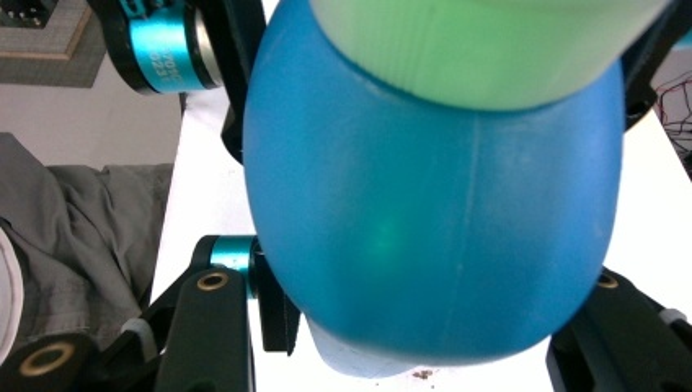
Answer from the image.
How far away from the viewer does the surface at (77, 147) sit (cm)? 122.5 centimetres
Find the distance between the surface at (415, 265) and the camera. Give it in cm. 4.9 centimetres
Looking at this photo, what's the depth of the surface at (154, 249) (cm)? 38.2 centimetres
Estimate depth: the surface at (150, 195). Give it in cm. 40.6 centimetres
